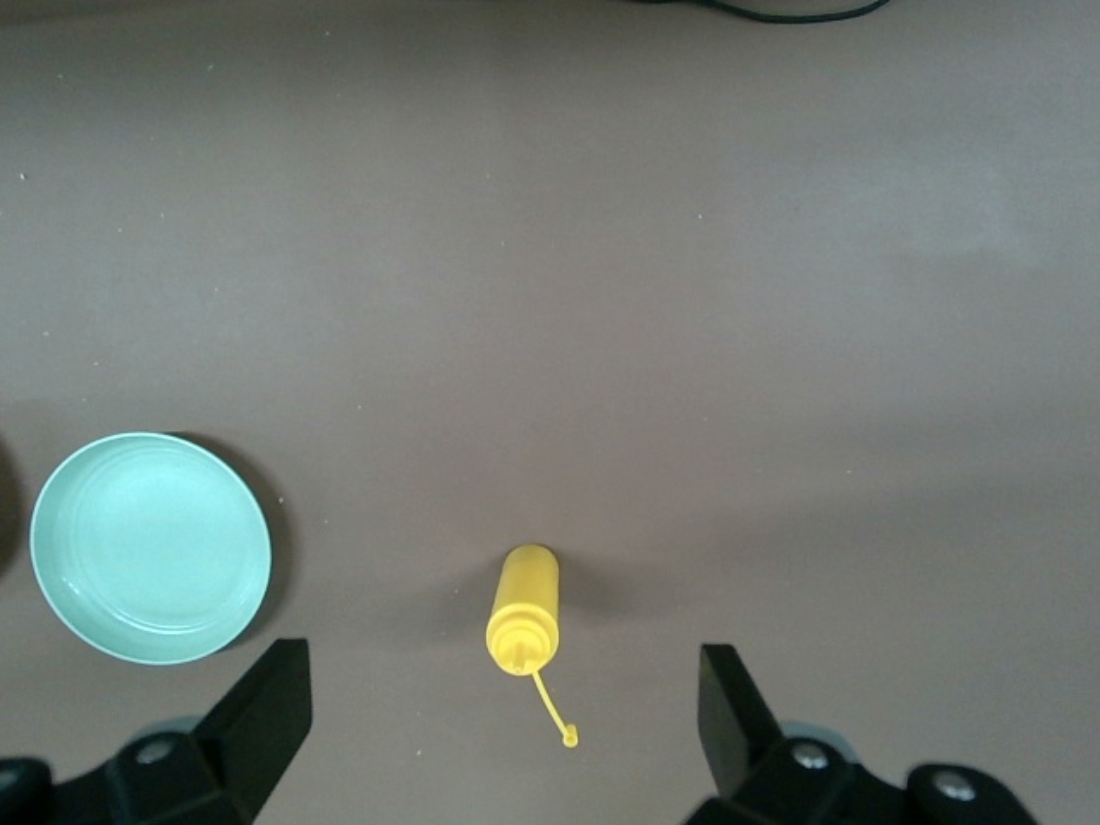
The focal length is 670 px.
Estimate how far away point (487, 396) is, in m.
0.552
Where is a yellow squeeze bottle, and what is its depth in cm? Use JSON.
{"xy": [525, 605], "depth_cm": 43.6}
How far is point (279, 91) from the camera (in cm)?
52.3
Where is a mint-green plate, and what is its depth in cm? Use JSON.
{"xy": [152, 547], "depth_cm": 56.6}
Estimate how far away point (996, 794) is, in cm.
9.3
